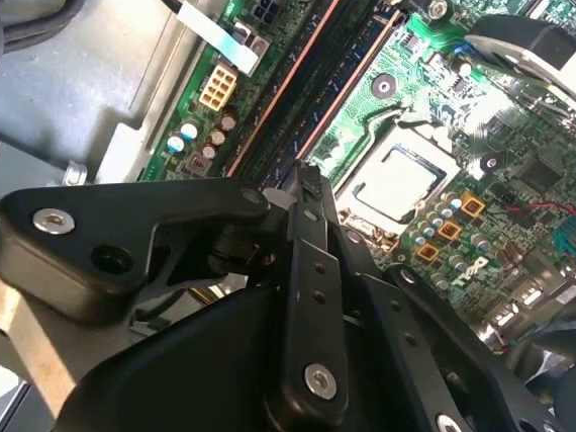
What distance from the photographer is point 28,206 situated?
70 mm

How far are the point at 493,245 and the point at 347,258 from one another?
0.559ft

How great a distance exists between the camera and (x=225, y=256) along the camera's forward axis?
0.355 ft

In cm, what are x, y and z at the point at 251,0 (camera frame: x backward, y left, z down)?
(-16.9, 1.6, -9.3)

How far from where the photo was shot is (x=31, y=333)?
0.214 ft

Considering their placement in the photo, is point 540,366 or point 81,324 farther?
point 540,366

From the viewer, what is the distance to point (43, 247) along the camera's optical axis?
6.5cm

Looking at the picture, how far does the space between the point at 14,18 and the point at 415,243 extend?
237 mm

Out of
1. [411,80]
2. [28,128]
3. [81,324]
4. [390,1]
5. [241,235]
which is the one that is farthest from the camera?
[28,128]

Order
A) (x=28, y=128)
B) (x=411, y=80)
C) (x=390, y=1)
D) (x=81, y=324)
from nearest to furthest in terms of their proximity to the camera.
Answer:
(x=81, y=324) < (x=390, y=1) < (x=411, y=80) < (x=28, y=128)

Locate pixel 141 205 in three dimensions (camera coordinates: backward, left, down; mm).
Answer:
(-86, 31, -2)

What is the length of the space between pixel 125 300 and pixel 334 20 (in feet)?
0.484

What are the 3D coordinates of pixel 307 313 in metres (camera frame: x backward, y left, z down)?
(-0.077, -0.004, 0.018)

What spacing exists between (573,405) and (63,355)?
8.41 inches

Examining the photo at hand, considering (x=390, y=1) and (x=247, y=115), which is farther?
(x=247, y=115)

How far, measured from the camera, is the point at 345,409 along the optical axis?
0.201 feet

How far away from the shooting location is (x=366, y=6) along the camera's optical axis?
0.539 feet

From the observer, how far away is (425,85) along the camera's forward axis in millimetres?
190

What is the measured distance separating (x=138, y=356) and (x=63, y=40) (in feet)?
0.624

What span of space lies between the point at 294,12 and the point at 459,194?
13.1 centimetres

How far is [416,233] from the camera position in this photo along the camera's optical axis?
23.3cm

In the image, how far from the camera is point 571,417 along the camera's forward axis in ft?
0.590

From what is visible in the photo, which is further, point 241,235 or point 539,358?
point 539,358
